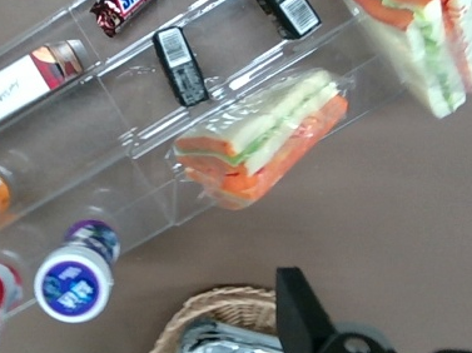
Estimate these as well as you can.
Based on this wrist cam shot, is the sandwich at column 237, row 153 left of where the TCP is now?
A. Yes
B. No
B
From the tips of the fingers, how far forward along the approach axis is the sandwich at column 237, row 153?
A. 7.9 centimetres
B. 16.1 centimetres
B
